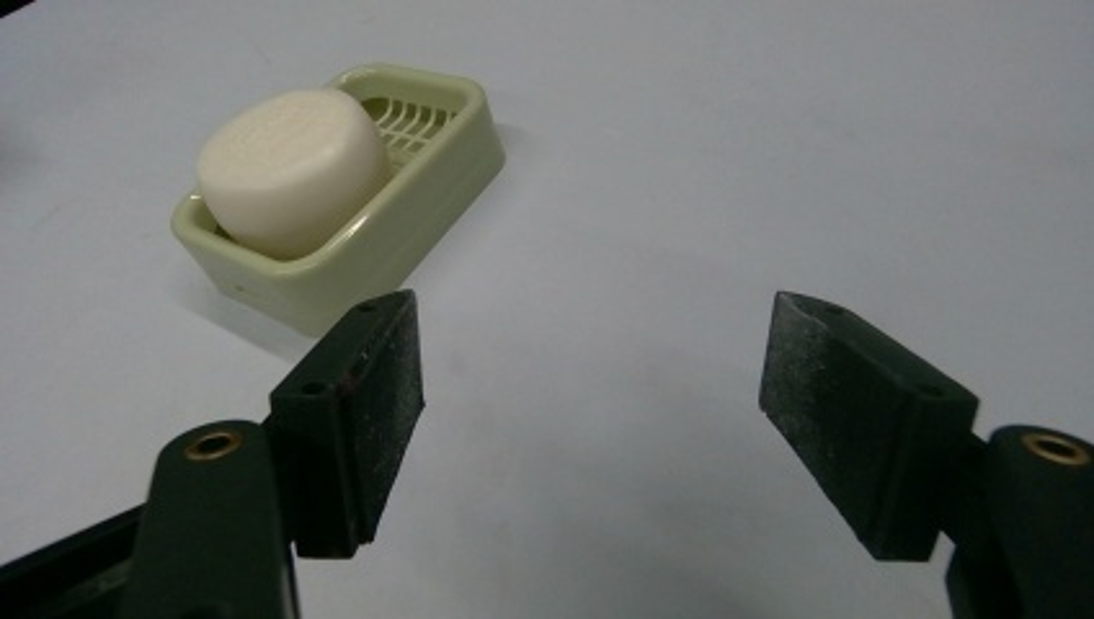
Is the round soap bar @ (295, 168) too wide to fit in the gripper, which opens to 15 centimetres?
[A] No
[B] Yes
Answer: [A]
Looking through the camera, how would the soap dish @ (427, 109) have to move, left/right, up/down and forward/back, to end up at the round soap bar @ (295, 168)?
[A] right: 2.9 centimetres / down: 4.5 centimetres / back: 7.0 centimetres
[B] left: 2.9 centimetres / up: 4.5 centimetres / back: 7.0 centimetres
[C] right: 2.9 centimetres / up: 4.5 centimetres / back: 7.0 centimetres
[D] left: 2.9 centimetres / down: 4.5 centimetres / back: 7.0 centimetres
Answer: [D]
